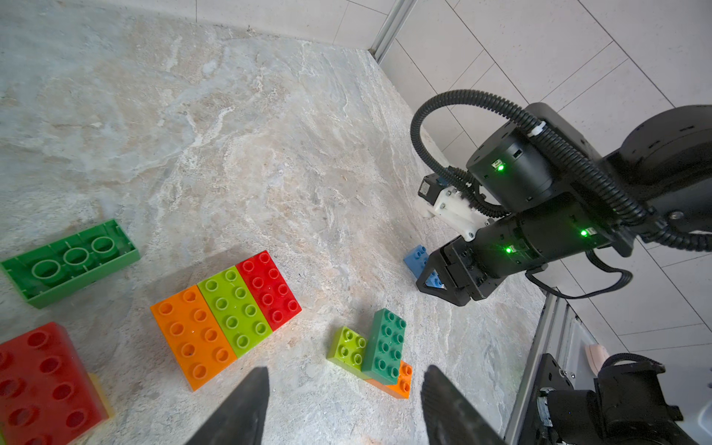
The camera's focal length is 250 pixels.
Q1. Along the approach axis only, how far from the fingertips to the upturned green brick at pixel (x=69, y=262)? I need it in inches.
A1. About 3.6 inches.

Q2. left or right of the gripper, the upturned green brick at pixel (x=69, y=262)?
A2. Left for the upturned green brick at pixel (x=69, y=262).

